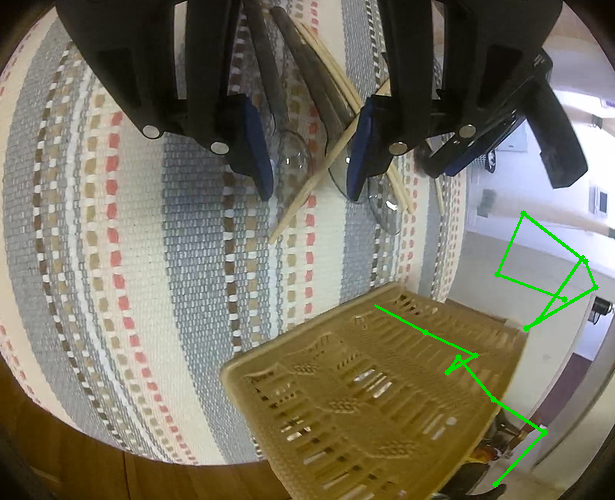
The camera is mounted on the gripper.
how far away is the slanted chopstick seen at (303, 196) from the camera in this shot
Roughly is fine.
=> The depth is 154 millimetres.
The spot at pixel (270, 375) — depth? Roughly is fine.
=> Around 135 millimetres.
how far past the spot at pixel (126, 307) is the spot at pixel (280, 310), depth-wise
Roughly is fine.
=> Roughly 58 millimetres.
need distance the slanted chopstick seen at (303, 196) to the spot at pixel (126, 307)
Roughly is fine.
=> They're about 132 millimetres apart.
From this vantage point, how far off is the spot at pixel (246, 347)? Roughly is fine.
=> Maybe 153 millimetres.
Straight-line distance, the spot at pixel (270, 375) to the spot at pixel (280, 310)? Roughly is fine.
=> Somewhere around 46 millimetres.
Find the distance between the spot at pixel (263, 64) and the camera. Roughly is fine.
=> Somewhere near 116 millimetres.
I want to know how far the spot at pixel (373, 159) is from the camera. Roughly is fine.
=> Roughly 85 millimetres from the viewpoint.
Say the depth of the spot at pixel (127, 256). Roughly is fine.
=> I'd estimate 101 millimetres.
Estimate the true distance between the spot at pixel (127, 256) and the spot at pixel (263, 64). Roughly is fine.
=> Around 143 millimetres, point to point.
